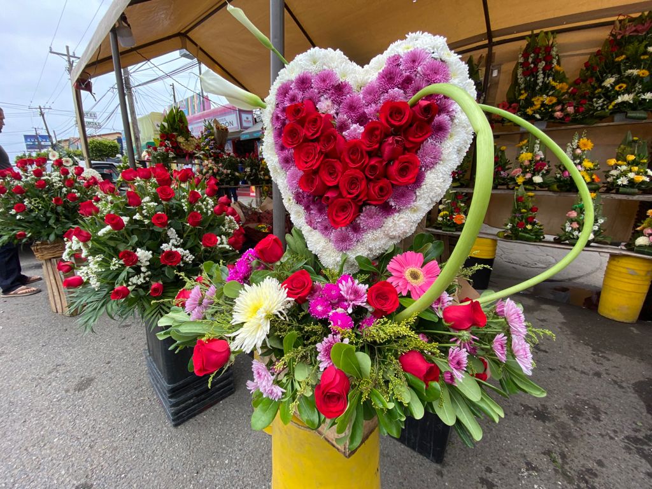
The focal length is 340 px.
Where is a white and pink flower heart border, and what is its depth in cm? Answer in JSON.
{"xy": [358, 81], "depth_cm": 83.1}
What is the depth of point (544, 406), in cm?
170.7
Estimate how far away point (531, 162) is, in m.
2.753
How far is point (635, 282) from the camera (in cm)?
239.2
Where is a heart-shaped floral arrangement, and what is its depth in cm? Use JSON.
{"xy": [365, 144], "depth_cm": 74.5}
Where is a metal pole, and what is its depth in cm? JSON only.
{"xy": [122, 96], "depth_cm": 240.8}
